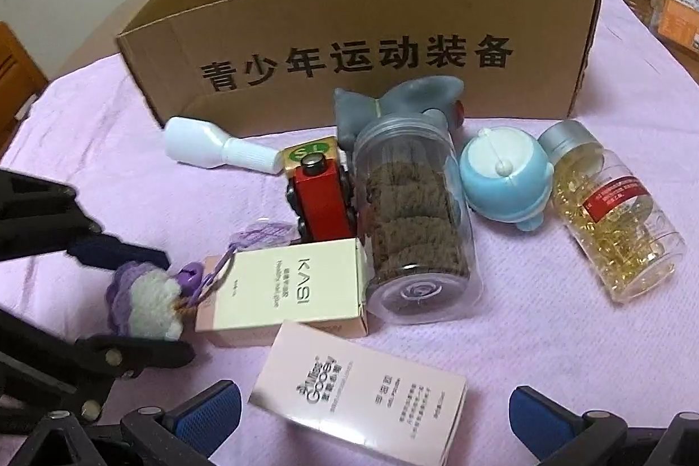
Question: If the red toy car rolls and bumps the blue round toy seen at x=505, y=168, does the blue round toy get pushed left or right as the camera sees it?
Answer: right

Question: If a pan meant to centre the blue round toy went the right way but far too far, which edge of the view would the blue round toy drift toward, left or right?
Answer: left

